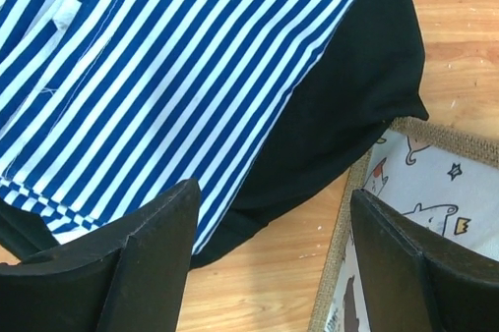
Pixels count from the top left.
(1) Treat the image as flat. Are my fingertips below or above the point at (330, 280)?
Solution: above
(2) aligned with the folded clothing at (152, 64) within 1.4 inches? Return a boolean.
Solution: false
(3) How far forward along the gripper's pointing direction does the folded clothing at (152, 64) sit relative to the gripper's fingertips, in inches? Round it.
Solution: 3 inches
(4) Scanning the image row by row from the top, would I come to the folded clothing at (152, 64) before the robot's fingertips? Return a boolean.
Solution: true
